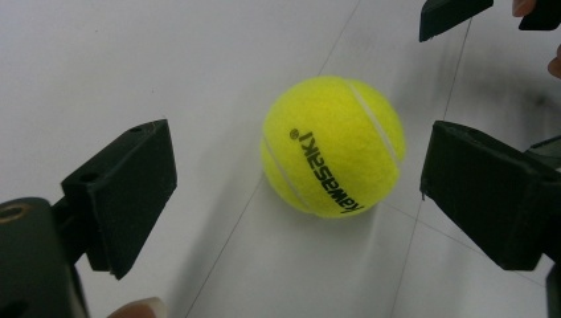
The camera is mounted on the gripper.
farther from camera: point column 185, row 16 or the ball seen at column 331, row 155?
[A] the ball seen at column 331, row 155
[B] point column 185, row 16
[B]
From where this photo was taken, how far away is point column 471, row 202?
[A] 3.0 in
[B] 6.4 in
[A]
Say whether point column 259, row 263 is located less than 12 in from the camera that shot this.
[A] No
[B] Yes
[B]
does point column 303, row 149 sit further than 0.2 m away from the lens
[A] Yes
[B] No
[B]
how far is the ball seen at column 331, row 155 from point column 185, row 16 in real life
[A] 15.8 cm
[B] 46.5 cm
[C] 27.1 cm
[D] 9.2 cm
[A]
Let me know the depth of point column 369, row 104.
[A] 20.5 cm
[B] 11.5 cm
[B]
